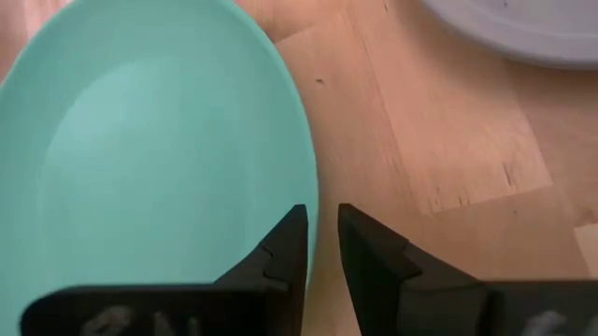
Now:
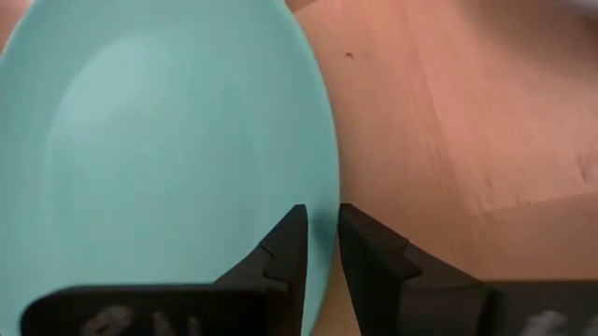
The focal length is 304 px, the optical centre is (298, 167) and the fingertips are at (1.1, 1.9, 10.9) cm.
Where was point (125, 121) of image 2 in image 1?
[120, 140]
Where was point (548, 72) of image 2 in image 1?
[479, 97]
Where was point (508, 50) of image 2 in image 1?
[448, 78]
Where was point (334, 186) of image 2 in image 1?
[313, 192]
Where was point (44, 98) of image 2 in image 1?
[42, 119]
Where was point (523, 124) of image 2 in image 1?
[462, 139]
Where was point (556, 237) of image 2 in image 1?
[491, 232]
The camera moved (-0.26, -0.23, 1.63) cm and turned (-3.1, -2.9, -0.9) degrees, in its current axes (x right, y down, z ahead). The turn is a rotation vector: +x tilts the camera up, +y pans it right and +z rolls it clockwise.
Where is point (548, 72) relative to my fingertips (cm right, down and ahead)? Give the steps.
Same point in image 1: (479, 97)
Lens distortion: small
With the camera's turn undone = (479, 97) rotated by (3.1, 2.9, 0.9) degrees = (505, 80)
Parallax in x = 505 − 548 = -43 px
Pixels from centre = 505 − 298 = 207 px
Depth = (focal length × move right − pixels from centre × move ahead) / parallax = (304 × (-0.26) − 207 × 1.63) / (-43) = (-79.04 − 337.41) / (-43) = -416.45 / (-43) = 9.7 cm
Right of the camera ≈ 8.1 cm
Down from the camera ≈ -3.1 cm
From the fingertips = (right, down, depth) − fingertips = (8.1, -3.1, 9.7) − (1.1, 1.9, 10.9) = (7.0, -5.0, -1.2) cm
Between the fingers? no
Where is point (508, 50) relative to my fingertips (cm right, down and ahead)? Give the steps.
Same point in image 1: (448, 78)
Lens distortion: small
With the camera's turn undone = (448, 78) rotated by (3.1, 2.9, 0.9) degrees = (472, 60)
Parallax in x = 472 − 508 = -36 px
Pixels from centre = 472 − 298 = 174 px
Depth = (focal length × move right − pixels from centre × move ahead) / parallax = (304 × (-0.26) − 174 × 1.63) / (-36) = (-79.04 − 283.62) / (-36) = -362.66 / (-36) = 10.1 cm
Right of the camera = (x − centre x) × depth / focal length = (508 − 298) × 10.1 / 304 = 7.0 cm
Down from the camera = (y − centre y) × depth / focal length = (50 − 167) × 10.1 / 304 = -3.9 cm
From the fingertips = (right, down, depth) − fingertips = (7.0, -3.9, 10.1) − (1.1, 1.9, 10.9) = (5.9, -5.8, -0.8) cm
Between the fingers? no
